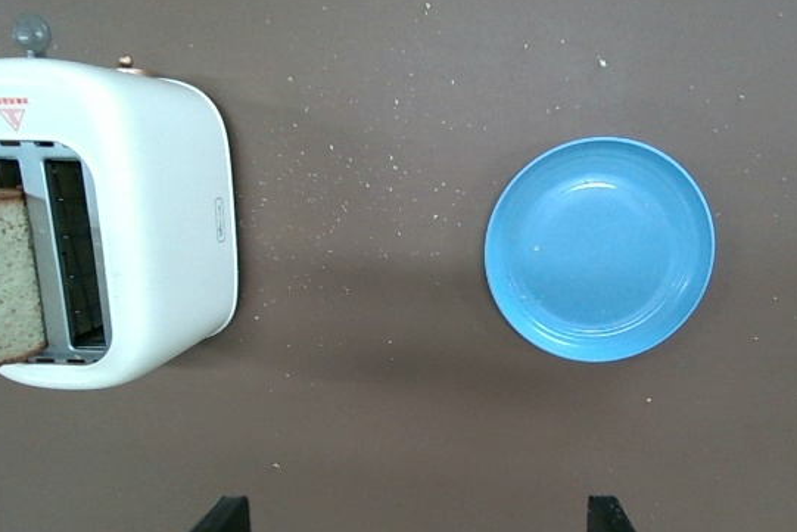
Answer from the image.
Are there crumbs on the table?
Yes, scattered crumbs.

Looking at this photo, what's the depth of the white toaster seen at (151, 211)? Answer in millimeters.
385 mm

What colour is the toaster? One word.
White

In a straight line, how far is the blue plate seen at (600, 249) from the fingertips? Answer in millimeters.
387 mm

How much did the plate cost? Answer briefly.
Can't tell from the photo.

Lining up with the white toaster seen at (151, 211) — what's the left/right and up/down move for the gripper? Answer in millimeters.
left 198 mm, up 97 mm

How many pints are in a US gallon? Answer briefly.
Eight pints.

